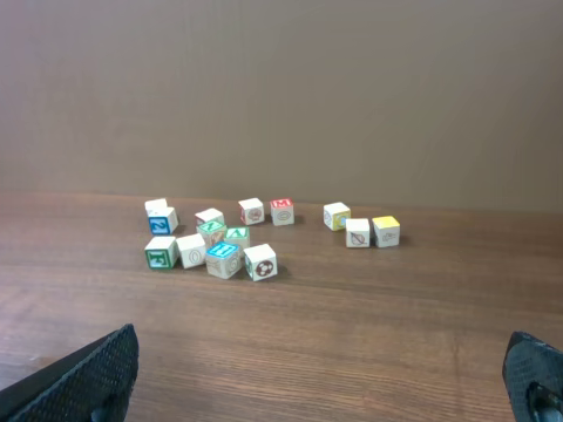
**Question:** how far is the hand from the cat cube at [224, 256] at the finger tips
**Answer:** 36.6 cm.

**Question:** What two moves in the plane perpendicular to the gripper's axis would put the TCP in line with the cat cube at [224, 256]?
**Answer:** Left 11.4 cm, then down 16.1 cm.

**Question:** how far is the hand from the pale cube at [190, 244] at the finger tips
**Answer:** 40.5 cm.

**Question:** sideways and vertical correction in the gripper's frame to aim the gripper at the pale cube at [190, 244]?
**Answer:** Left 16.3 cm, then down 16.1 cm.

